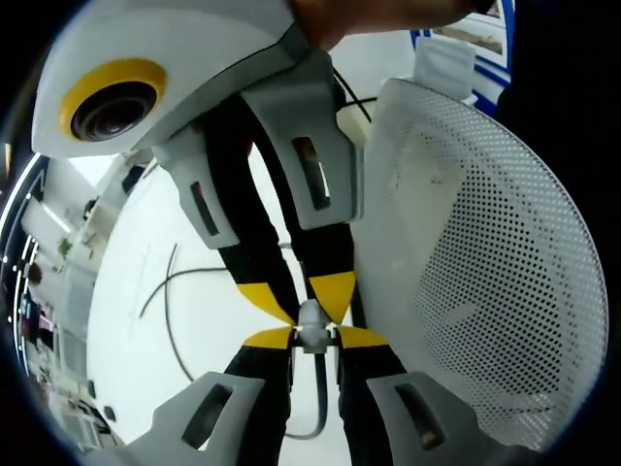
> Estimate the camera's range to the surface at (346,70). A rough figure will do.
163 centimetres.
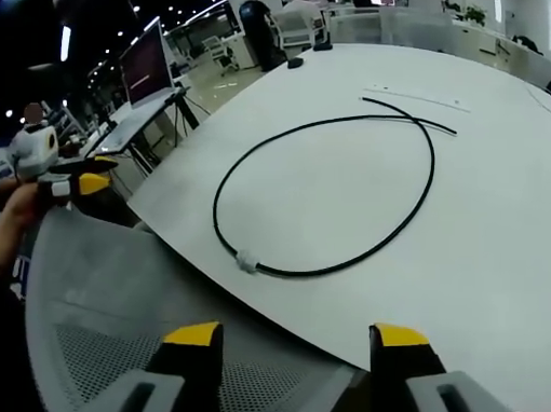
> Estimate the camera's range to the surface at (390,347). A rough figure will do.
7 centimetres.
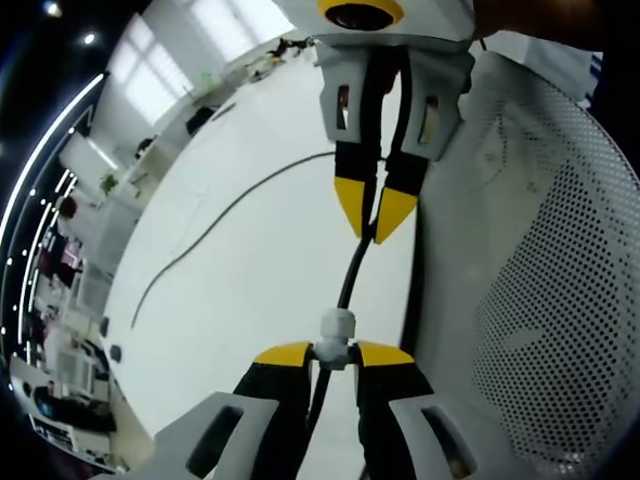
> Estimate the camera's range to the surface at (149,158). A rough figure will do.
246 centimetres.
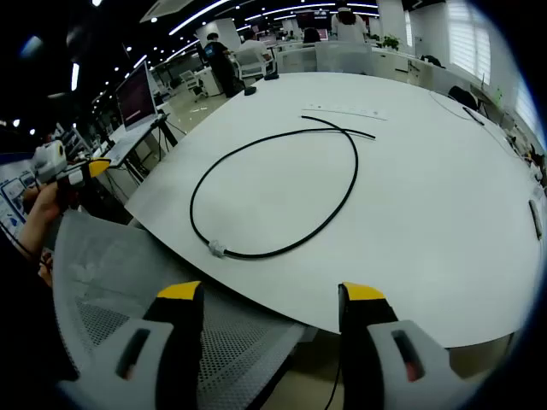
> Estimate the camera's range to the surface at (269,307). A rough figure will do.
24 centimetres.
